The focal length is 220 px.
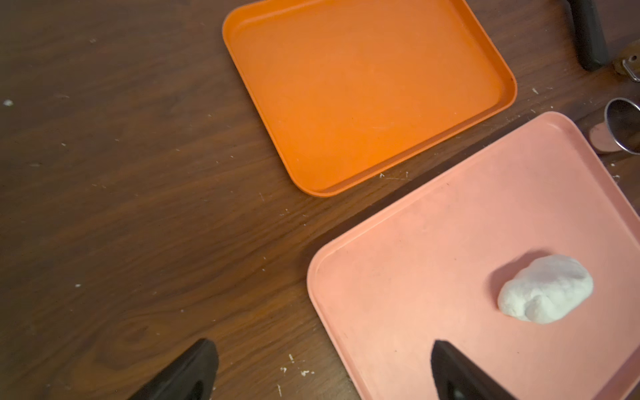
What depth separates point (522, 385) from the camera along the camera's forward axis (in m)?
0.22

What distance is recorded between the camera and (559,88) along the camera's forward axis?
1.026ft

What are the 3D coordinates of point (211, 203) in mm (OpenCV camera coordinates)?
(-107, -3, 219)

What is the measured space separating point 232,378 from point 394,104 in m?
0.31

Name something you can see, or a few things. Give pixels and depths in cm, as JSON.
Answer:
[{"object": "pink tray", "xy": [432, 260], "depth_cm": 23.6}, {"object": "empty orange tray", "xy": [363, 86], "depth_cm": 26.3}]

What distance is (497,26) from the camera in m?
0.32

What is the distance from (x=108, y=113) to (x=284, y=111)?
0.18 metres

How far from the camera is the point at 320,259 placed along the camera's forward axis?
0.718ft

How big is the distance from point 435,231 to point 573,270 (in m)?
0.12

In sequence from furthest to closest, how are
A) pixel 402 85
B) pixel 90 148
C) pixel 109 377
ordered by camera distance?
pixel 402 85
pixel 90 148
pixel 109 377

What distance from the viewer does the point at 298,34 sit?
269 millimetres

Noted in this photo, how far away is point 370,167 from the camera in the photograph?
24.1 cm

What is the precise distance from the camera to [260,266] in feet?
0.70

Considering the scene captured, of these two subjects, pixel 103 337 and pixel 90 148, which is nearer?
pixel 103 337

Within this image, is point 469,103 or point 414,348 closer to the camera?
point 414,348

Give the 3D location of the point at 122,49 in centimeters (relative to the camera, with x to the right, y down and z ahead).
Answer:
(-21.3, -15.9, 24.1)

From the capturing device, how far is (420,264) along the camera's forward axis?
23.3 cm

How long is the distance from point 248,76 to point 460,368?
0.28 meters
